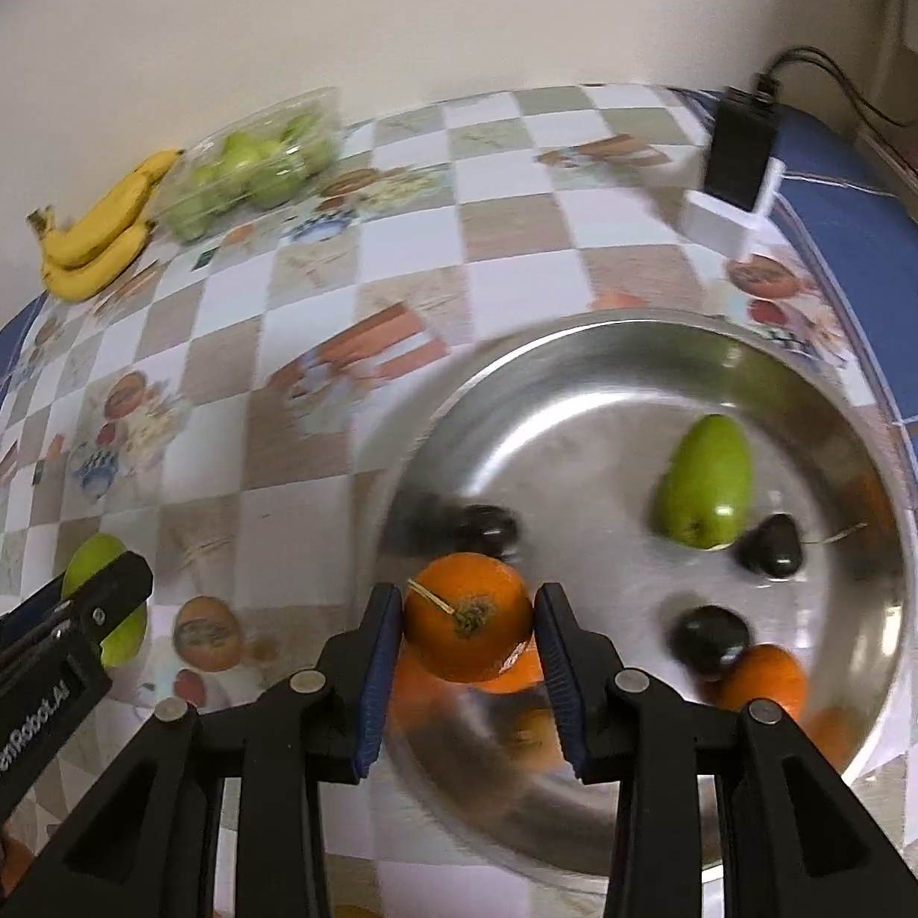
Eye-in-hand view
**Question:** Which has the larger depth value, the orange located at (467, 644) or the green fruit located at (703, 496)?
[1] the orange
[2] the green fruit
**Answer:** 2

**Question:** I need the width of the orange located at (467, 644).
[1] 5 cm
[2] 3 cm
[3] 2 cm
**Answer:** 2

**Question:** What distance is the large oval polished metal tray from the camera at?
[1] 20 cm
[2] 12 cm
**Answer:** 1

